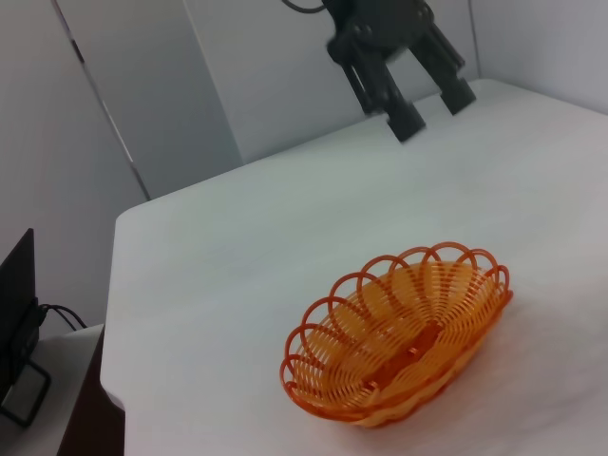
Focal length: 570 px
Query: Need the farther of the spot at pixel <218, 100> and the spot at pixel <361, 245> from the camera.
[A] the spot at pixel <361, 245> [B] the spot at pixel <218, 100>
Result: [B] the spot at pixel <218, 100>
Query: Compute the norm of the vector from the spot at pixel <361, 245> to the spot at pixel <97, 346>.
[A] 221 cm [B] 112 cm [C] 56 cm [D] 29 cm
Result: [C] 56 cm
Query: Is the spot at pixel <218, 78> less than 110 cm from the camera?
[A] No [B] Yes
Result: [B] Yes
